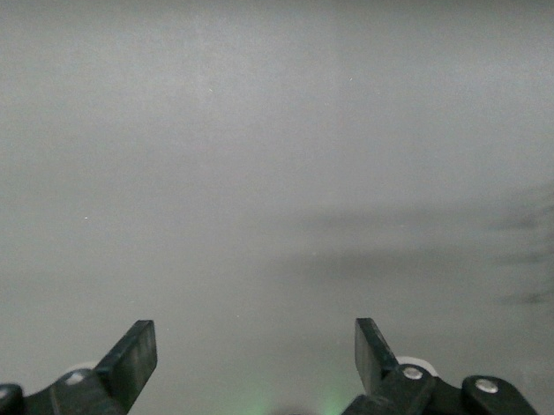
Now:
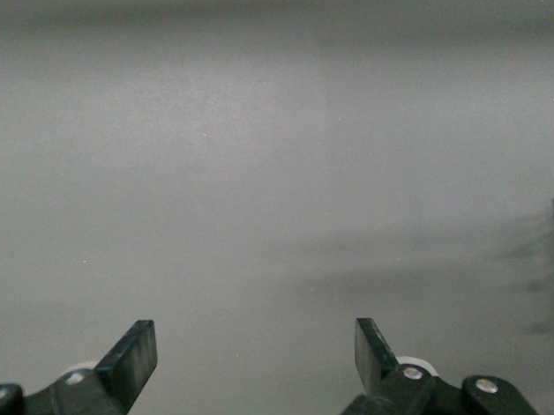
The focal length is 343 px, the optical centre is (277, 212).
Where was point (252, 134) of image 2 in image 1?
[260, 91]
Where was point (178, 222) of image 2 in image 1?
[181, 180]
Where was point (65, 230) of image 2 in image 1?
[66, 185]
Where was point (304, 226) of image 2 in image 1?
[310, 188]
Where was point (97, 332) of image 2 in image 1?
[99, 288]
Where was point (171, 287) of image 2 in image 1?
[173, 246]
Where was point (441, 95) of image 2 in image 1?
[458, 57]
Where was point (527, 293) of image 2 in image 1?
[527, 264]
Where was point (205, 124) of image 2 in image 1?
[211, 79]
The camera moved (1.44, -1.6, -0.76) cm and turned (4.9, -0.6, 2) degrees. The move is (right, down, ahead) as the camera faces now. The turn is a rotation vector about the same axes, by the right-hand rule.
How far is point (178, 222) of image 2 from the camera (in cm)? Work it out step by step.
Same point in image 1: (181, 180)
Lens distortion: small
Corrected for the turn = (181, 180) rotated by (-4.9, 0.6, -2) degrees = (185, 213)
Disparity in y = 213 - 222 = -9 px, too small to triangulate
Depth ≈ 59.1 cm
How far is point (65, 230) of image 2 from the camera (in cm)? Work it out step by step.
Same point in image 1: (66, 185)
Lens distortion: small
Corrected for the turn = (66, 185) rotated by (-4.9, 0.6, -2) degrees = (71, 222)
Disparity in y = 222 - 230 = -8 px, too small to triangulate
Depth ≈ 59.7 cm
